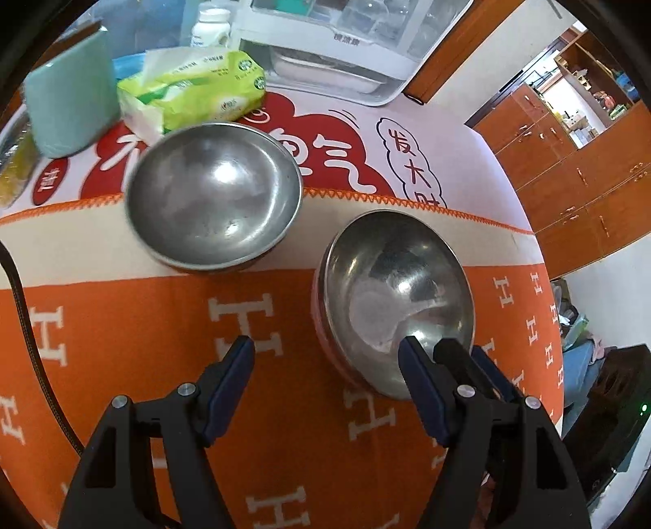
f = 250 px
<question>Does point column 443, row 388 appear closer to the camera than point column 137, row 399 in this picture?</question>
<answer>yes</answer>
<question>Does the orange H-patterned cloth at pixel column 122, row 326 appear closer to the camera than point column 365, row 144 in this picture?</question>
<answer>yes</answer>
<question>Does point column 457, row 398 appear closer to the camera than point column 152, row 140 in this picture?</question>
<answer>yes</answer>
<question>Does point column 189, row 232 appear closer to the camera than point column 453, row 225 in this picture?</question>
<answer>yes</answer>
